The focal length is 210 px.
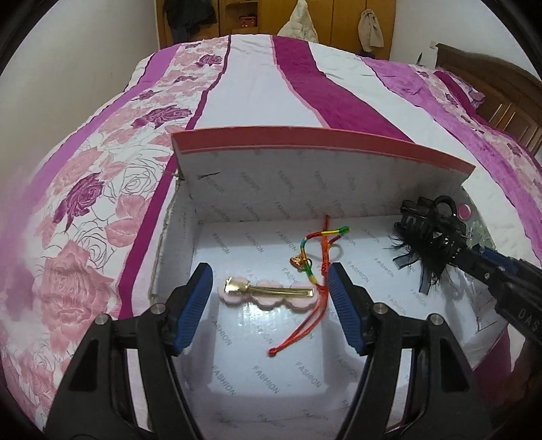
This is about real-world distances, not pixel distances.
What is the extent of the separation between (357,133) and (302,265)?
0.100 metres

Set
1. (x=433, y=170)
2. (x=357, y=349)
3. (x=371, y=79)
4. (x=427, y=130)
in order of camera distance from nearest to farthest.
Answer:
1. (x=357, y=349)
2. (x=433, y=170)
3. (x=427, y=130)
4. (x=371, y=79)

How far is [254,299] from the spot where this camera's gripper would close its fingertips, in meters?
0.023

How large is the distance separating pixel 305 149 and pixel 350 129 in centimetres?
22.9

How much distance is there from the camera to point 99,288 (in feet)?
0.405

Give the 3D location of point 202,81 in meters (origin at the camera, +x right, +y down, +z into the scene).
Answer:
(-0.190, -0.394, 0.496)

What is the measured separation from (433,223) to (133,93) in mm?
801

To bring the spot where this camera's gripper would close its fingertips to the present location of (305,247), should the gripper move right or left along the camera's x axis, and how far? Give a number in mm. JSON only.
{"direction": "right", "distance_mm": 30}

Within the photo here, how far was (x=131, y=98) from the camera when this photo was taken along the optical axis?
454 millimetres

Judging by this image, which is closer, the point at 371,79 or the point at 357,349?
the point at 357,349

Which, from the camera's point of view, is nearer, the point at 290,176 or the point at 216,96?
the point at 290,176

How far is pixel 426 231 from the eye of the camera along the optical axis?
0.145 meters

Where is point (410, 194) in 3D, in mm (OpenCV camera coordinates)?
(135, -20, 163)

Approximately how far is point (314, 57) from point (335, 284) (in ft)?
3.246

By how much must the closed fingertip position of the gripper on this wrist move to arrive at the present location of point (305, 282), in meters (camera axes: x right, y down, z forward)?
(0.027, 0.013, 0.010)

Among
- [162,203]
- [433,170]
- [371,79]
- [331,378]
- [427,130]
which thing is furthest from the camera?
[371,79]

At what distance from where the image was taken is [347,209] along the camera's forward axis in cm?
17.6

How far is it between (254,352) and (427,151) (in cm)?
19.2

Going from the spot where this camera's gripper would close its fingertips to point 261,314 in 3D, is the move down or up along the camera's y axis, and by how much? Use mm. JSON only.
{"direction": "down", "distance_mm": 30}

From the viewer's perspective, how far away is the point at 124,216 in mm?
164

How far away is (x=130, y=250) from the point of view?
145 mm

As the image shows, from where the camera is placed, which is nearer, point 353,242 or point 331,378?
point 331,378

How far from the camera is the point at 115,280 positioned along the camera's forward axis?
127 mm

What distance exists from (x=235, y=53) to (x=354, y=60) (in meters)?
0.571

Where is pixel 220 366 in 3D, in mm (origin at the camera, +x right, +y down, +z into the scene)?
(-29, 93, 101)

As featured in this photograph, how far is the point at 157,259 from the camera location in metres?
0.096

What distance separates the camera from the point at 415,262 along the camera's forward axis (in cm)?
15.1
